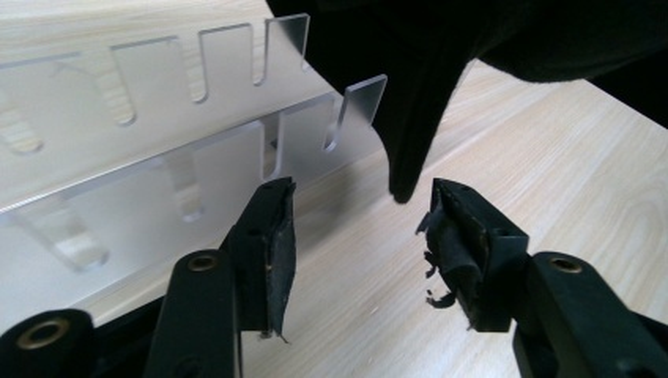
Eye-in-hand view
depth to the surface at (389, 347) (inches) = 6.3
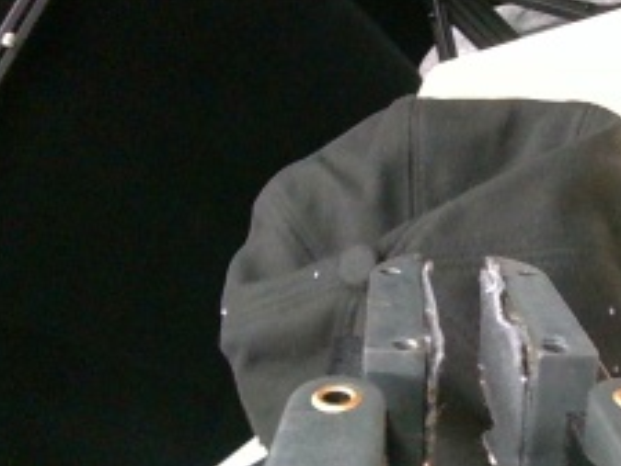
depth to the surface at (183, 227) (inches) = 50.9
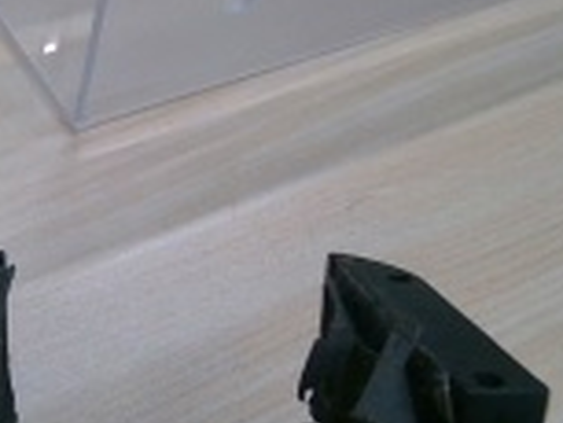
depth to the surface at (432, 93) (inches) = 9.4
